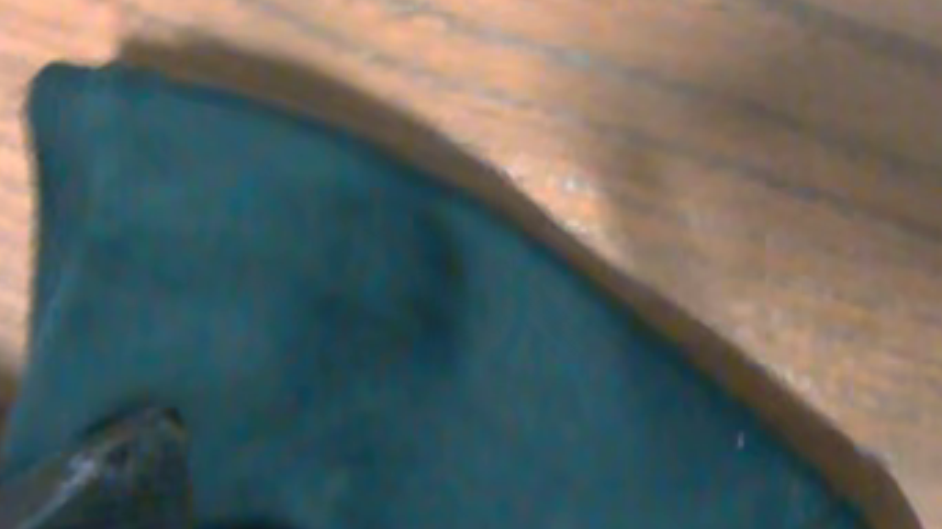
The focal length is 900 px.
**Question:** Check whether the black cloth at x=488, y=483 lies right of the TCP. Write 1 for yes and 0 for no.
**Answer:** 0

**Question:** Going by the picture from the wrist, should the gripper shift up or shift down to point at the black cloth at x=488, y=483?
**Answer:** Down

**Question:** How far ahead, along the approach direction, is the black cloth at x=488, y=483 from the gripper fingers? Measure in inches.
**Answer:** About 2.1 inches

